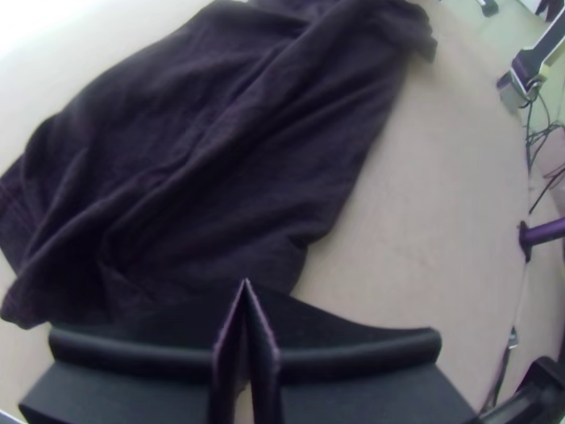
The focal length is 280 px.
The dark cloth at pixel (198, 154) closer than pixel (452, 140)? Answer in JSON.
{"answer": true}
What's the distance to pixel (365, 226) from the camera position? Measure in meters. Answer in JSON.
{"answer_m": 0.227}
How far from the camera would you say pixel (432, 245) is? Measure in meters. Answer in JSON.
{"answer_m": 0.246}
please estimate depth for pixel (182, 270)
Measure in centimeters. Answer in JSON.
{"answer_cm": 17.2}
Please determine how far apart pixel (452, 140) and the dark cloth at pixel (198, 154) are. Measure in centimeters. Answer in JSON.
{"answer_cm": 31.1}
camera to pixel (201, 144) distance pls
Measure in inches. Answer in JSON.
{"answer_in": 7.3}
